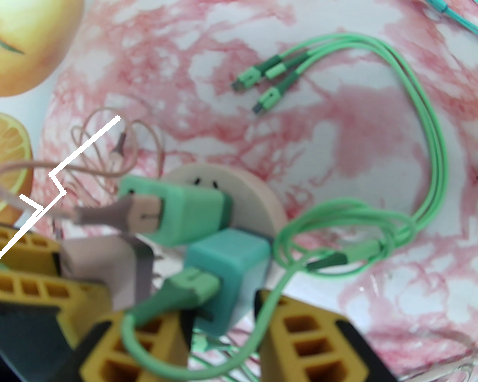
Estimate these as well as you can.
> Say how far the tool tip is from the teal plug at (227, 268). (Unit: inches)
0.6
